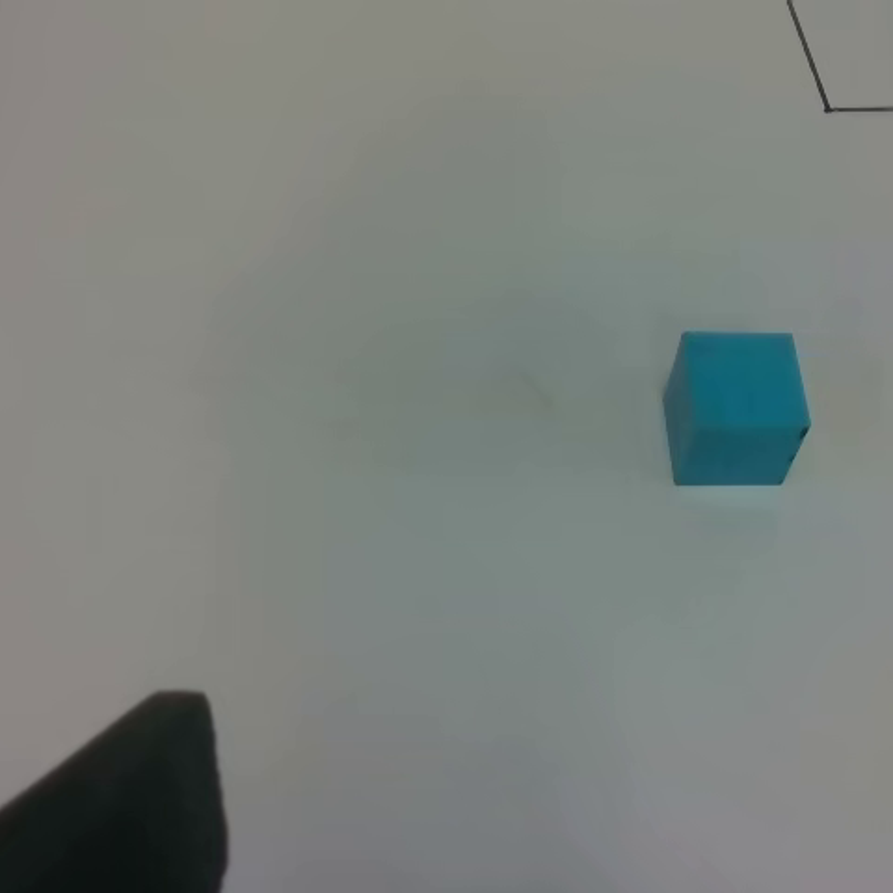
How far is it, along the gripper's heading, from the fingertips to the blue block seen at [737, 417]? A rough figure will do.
23 cm
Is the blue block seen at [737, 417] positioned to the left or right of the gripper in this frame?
right
